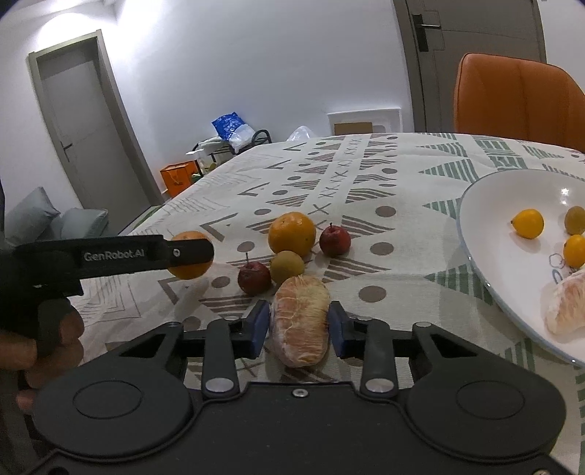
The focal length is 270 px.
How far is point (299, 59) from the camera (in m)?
1.423
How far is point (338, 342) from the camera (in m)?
0.096
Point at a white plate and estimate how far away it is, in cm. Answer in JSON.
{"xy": [521, 271], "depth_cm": 14.4}
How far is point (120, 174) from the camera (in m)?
2.194
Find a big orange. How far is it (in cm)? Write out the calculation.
Location: (293, 231)
Edges: (268, 230), (315, 235)
Span in pixels = √((315 - 268)² + (235 - 230)²) = 47 px
True span ≈ 3.8 cm
Distance = focal length · true span / span in pixels = 270 · 3.8 / 47 = 21.8 cm
